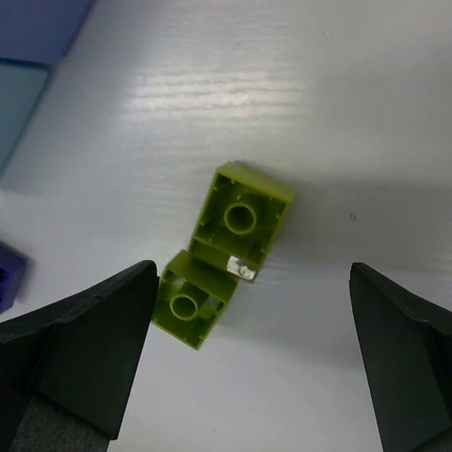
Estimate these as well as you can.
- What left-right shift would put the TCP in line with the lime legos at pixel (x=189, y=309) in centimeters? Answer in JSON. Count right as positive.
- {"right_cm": -2.9}
